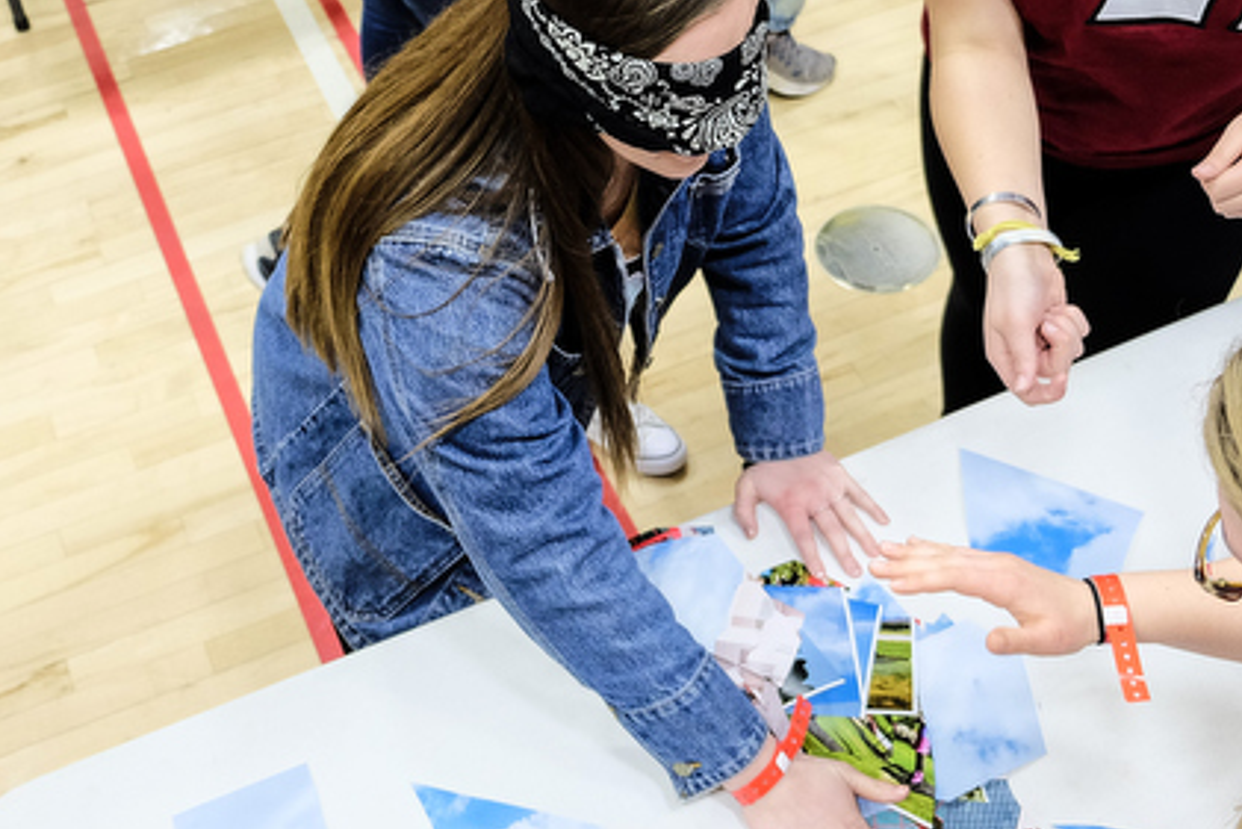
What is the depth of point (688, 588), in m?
1.47
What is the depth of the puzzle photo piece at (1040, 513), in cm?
150.2
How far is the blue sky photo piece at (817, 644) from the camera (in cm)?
142.3
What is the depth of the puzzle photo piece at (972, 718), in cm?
137.4
